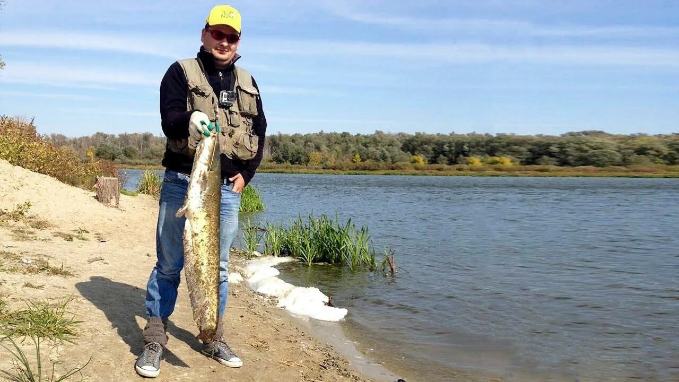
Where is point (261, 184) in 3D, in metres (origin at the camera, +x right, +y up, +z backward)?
(-6.61, 0.52, -49.16)

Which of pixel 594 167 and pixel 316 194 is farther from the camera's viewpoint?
pixel 594 167

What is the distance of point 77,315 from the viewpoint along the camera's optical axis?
5188 mm

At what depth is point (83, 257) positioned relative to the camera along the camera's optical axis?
805 cm

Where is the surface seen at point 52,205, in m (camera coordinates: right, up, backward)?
(-5.93, -0.29, -12.02)

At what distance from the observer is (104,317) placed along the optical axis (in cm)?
533

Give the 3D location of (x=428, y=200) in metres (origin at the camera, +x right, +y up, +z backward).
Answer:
(5.05, -0.56, -33.09)

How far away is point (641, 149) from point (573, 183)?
1869cm

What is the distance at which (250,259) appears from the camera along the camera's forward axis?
12.5 meters

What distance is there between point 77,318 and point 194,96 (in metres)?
2.44

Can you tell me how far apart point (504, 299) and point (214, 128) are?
24.1ft

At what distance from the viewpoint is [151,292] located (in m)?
4.41

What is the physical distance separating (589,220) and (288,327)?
755 inches

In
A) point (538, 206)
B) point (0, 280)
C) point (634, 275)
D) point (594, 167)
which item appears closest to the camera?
point (0, 280)

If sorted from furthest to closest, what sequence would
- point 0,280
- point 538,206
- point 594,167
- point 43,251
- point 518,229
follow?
point 594,167
point 538,206
point 518,229
point 43,251
point 0,280

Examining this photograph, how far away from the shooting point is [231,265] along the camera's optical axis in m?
11.2

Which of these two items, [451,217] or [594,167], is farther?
[594,167]

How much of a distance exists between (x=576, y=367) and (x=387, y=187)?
135 ft

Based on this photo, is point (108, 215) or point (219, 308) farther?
point (108, 215)

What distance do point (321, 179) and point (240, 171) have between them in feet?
197

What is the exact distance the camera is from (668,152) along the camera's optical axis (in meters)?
68.6

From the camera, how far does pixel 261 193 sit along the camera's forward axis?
3725cm

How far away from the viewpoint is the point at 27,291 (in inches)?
224
